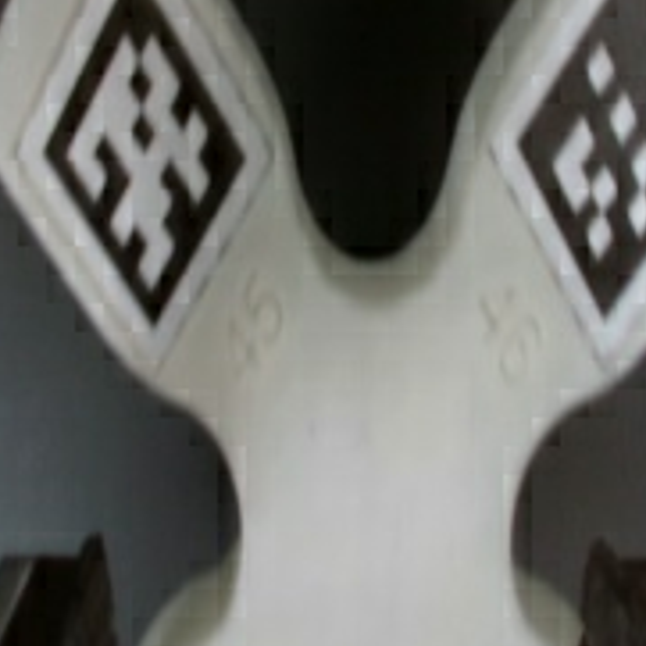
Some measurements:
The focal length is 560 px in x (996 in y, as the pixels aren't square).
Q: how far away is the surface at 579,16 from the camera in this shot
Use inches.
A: 2.9 inches
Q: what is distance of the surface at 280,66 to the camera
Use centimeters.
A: 11.2 centimeters
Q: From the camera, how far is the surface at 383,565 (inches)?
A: 3.4 inches
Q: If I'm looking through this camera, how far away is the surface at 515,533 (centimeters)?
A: 13.1 centimeters
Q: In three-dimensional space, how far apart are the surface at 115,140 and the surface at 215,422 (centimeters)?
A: 2.6 centimeters
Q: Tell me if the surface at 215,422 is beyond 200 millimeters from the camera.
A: No
